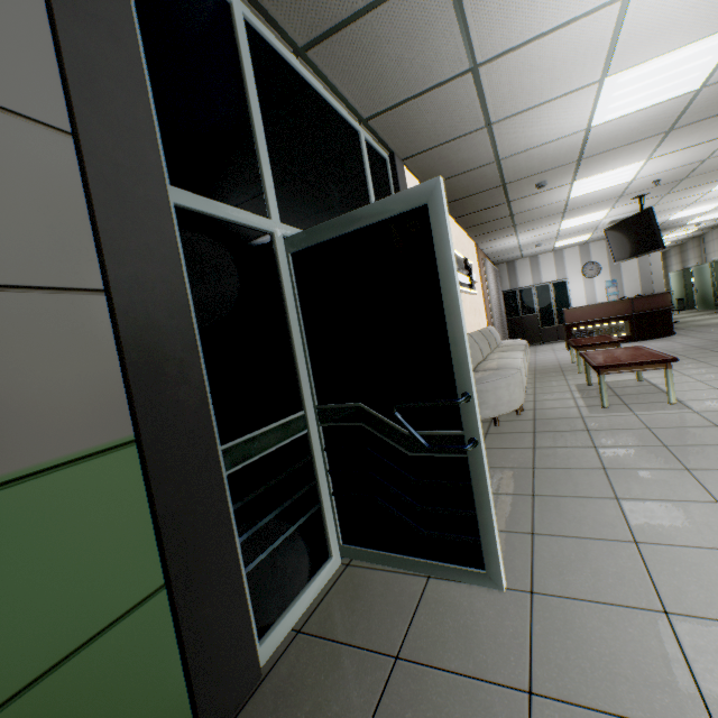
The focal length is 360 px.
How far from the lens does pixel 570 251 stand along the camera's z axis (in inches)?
506

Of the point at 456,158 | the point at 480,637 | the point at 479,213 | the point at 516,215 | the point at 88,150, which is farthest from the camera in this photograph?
the point at 516,215

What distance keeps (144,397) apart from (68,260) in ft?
1.55

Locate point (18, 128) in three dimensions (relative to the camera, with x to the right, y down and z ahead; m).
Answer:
(-0.97, -0.65, 1.02)

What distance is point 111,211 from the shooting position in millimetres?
1195

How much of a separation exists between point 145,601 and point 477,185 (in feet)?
19.5

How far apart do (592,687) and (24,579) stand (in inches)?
70.1

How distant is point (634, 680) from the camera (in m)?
1.24

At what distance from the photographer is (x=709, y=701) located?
3.73 feet

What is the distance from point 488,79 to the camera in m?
3.02

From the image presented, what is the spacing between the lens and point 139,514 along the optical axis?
46.3 inches

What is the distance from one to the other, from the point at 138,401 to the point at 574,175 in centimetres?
685

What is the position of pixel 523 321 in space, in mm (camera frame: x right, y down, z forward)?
(6087, -1392, 13297)

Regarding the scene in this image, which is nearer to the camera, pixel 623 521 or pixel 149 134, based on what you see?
pixel 149 134

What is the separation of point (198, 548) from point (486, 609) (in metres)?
1.30

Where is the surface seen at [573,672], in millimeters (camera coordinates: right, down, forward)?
(776, 1133, 1297)

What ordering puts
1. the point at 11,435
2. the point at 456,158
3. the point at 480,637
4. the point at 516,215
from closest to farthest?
the point at 11,435
the point at 480,637
the point at 456,158
the point at 516,215

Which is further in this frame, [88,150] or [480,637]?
[480,637]

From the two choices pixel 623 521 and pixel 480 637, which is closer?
pixel 480 637

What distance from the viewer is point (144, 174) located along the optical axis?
4.32ft

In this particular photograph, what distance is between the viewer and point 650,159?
218 inches

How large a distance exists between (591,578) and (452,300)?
4.89 feet

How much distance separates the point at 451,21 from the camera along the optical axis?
2.39m
